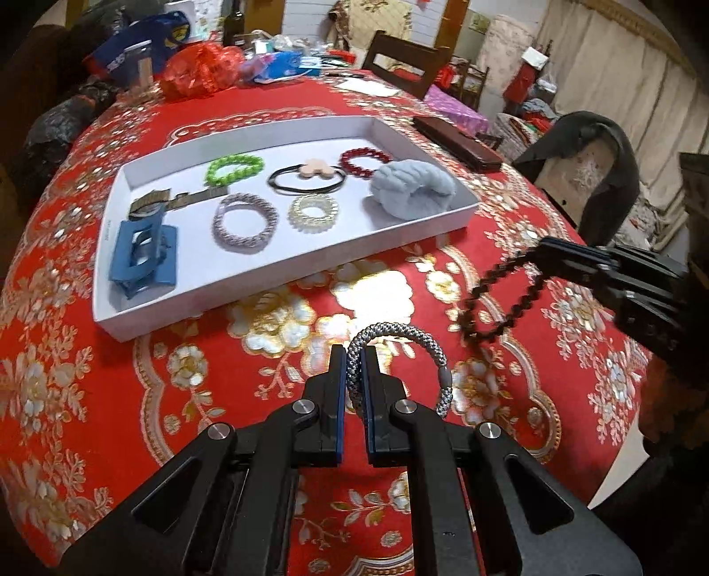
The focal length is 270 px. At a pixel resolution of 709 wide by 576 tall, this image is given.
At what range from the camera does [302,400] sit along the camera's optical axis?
8.2 centimetres

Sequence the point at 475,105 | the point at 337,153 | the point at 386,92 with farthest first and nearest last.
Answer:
the point at 475,105 > the point at 386,92 > the point at 337,153

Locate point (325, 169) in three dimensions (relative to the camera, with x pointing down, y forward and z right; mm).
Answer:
(-126, 265, -26)

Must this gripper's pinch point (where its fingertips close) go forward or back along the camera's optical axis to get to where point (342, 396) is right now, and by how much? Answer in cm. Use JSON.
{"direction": "back", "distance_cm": 4.4}

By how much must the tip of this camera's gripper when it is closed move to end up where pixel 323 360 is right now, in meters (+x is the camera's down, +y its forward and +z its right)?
(0.008, 0.034, -0.017)

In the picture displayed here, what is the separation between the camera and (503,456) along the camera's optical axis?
2.14 inches

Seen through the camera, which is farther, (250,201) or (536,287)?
(250,201)

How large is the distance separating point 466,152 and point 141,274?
43.5cm

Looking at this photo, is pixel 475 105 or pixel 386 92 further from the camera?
pixel 475 105

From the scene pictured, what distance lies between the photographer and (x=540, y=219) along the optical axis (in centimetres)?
32.0

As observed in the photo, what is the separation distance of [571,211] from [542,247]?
128.2cm

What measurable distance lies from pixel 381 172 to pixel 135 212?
234 millimetres

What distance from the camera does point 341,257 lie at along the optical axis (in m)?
0.197

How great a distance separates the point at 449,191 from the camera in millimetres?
240

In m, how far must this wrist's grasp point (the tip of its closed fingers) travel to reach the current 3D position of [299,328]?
0.055

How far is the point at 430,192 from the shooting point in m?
0.235

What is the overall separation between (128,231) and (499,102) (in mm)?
3818

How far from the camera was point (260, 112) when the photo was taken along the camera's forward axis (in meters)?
0.369

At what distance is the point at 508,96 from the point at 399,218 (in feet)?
11.857

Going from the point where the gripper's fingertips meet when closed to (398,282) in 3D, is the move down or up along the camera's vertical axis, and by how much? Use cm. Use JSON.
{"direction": "up", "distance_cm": 4.1}

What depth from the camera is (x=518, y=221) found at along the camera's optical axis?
0.987 feet

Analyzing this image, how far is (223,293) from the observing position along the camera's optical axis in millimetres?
160

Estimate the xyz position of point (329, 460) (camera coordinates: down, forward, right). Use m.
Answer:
(0.048, 0.067, -0.006)

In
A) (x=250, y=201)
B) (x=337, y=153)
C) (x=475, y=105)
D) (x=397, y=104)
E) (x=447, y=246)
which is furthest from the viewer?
(x=475, y=105)

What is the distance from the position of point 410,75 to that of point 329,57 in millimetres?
1912

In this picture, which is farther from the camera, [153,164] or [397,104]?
[397,104]

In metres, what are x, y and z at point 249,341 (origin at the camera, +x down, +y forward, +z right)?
(0.032, 0.162, -0.064)
